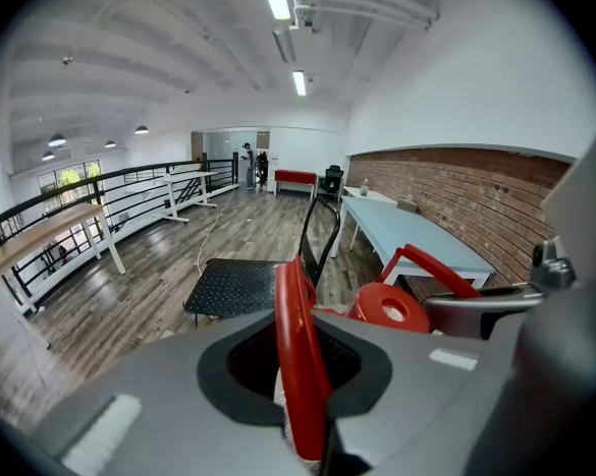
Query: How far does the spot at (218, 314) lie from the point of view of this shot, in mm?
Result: 806 mm
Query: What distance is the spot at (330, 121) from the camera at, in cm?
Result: 388.2 cm
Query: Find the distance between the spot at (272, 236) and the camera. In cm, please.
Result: 211.4 cm
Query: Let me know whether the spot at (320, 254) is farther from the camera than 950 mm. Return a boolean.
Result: True
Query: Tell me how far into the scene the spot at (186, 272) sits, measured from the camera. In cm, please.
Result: 124.8 cm
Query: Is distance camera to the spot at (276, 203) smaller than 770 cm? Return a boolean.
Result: True
